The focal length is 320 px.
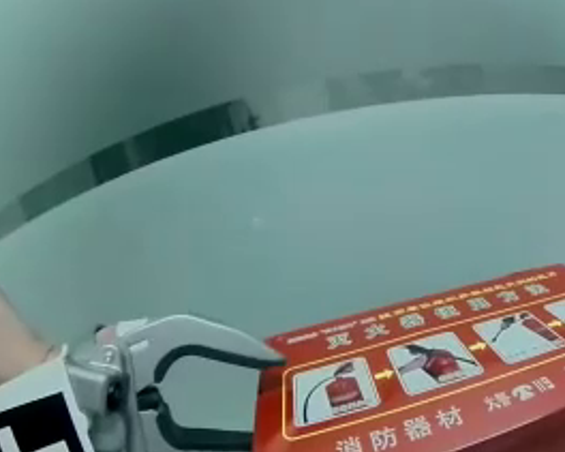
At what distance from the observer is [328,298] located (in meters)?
0.432

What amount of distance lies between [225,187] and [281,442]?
0.302 metres

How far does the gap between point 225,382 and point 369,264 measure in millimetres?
257

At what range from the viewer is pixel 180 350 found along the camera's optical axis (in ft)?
0.701

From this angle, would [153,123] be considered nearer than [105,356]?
No

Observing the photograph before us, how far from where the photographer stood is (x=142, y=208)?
42.1 centimetres

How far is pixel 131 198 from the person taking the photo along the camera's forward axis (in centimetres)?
41.9

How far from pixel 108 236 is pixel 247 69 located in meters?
0.256

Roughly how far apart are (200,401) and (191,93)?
39.4 centimetres

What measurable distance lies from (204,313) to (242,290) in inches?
2.44

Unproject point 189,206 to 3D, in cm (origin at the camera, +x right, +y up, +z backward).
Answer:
(-11.2, 2.5, -41.9)

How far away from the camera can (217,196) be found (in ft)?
1.364

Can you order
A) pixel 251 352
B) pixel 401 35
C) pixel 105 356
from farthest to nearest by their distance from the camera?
1. pixel 401 35
2. pixel 251 352
3. pixel 105 356

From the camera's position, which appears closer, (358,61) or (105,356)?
(105,356)

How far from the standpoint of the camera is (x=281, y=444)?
0.567ft

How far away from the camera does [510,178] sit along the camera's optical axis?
39.5 cm

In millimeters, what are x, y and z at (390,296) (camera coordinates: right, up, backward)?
(148, -95, -430)

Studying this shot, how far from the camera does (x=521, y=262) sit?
1.354ft

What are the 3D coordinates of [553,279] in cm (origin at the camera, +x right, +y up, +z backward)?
(25.5, -3.7, -23.8)

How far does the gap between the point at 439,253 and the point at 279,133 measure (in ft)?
0.857

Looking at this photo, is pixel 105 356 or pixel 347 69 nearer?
pixel 105 356

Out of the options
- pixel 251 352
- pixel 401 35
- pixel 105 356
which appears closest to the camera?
pixel 105 356

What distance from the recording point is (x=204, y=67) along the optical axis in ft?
1.289
